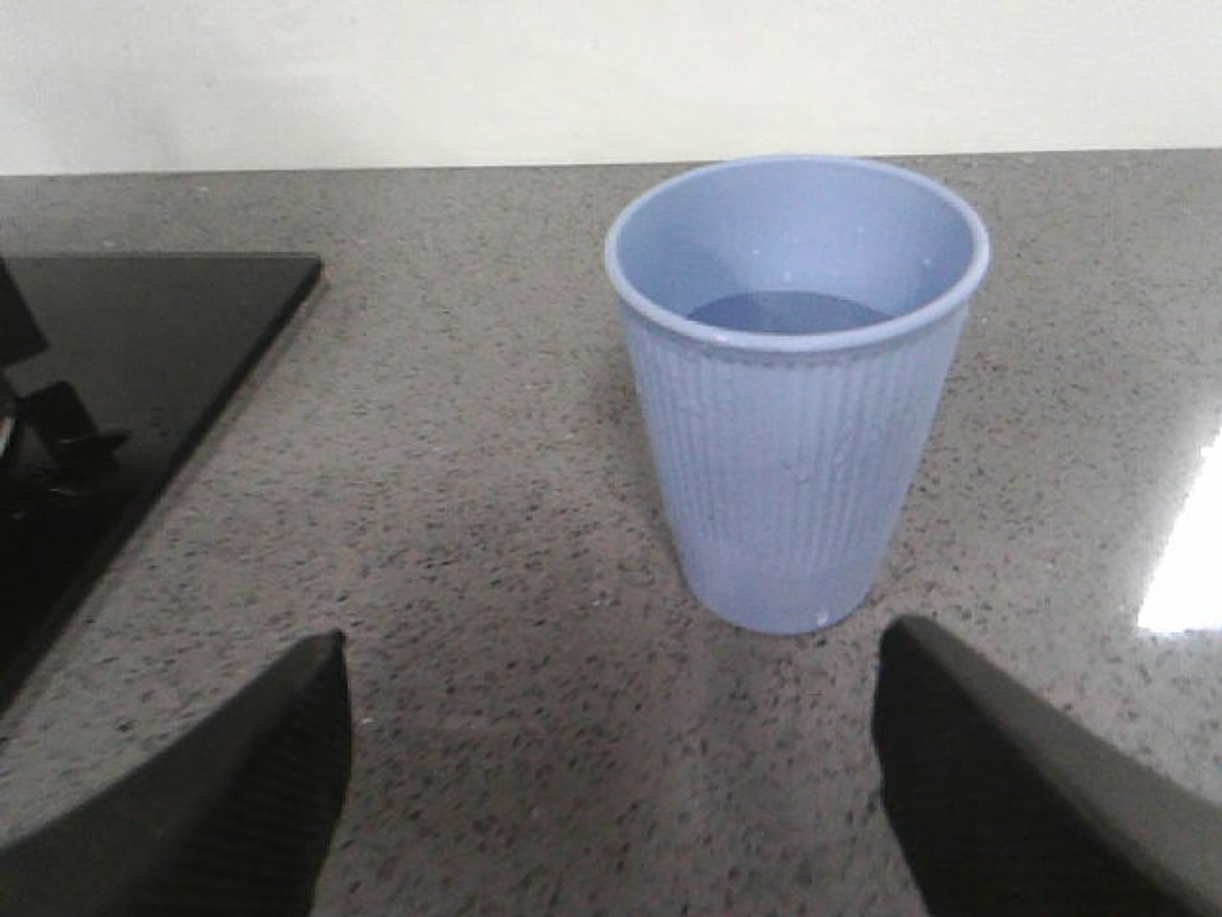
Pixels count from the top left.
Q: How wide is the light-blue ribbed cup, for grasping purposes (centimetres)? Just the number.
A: 7.2
